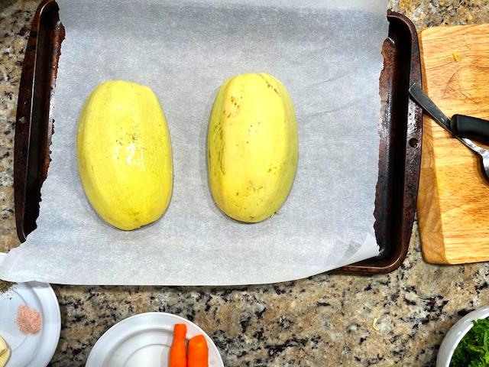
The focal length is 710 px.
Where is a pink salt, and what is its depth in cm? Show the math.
Pixel: (28, 319)
Edge pixels: (20, 306), (37, 333)
Span in the image = √((37 − 20)² + (333 − 306)²) = 32 px
Real span ≈ 3.8 cm
Distance from the camera = focal length × real span / span in the image = 710 × 3.8 / 32 = 84.3 cm
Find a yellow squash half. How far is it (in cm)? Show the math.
Pixel: (251, 147)
Edge pixels: (250, 222), (254, 73)
Span in the image = √((254 − 250)² + (222 − 73)²) = 149 px
Real span ≈ 16.8 cm
Distance from the camera = focal length × real span / span in the image = 710 × 16.8 / 149 = 80.1 cm
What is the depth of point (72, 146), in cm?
84.7
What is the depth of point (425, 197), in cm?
86.0
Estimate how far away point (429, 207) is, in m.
0.856
